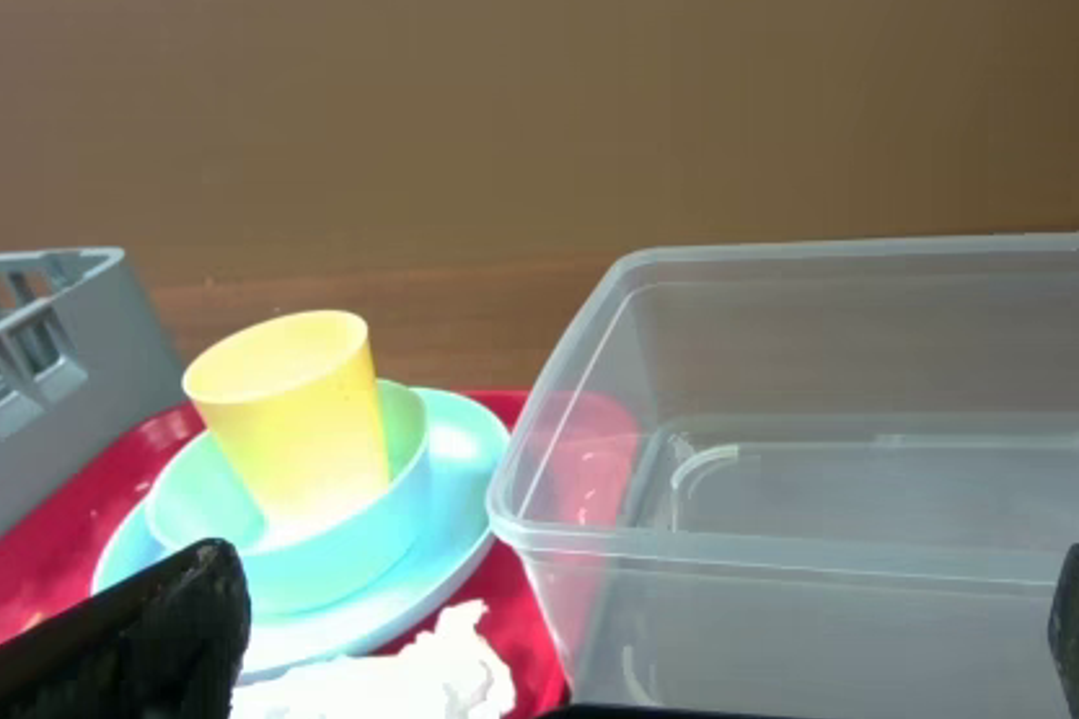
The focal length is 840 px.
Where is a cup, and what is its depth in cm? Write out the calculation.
Location: (280, 384)
Endpoints: (226, 457), (374, 383)
Apparent size = √((374 − 226)² + (457 − 383)²) = 165 px
Real size ≈ 6.5 cm
Depth = focal length × real size ÷ apparent size = 840 × 6.5 ÷ 165 = 33.1 cm
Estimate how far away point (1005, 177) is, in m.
0.575
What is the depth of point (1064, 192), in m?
0.574
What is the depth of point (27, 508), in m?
0.418
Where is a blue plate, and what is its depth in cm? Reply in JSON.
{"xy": [360, 622], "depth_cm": 32.4}
